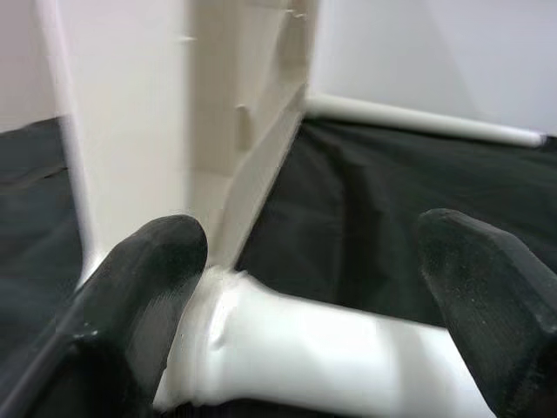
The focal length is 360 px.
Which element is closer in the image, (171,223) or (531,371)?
(531,371)

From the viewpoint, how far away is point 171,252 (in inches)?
3.05

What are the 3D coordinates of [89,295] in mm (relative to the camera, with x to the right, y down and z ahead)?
(-32, 15, 59)

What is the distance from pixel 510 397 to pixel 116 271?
7.6 cm

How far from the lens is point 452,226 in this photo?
84 millimetres

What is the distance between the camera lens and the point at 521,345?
0.202 feet

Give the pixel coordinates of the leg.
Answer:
(313, 357)

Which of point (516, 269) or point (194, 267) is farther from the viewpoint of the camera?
point (194, 267)

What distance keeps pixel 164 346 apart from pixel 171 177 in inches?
2.12

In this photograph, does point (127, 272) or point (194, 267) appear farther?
point (194, 267)

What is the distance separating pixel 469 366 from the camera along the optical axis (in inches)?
3.02

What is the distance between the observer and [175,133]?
106 millimetres

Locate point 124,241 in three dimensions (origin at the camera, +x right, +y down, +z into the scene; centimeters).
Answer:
(-3.3, 0.7, 7.5)

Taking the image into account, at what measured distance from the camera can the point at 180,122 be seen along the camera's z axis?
10.5cm

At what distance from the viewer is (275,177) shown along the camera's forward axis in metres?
0.32

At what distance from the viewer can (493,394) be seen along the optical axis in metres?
0.07

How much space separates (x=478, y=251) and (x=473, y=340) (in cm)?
2.0
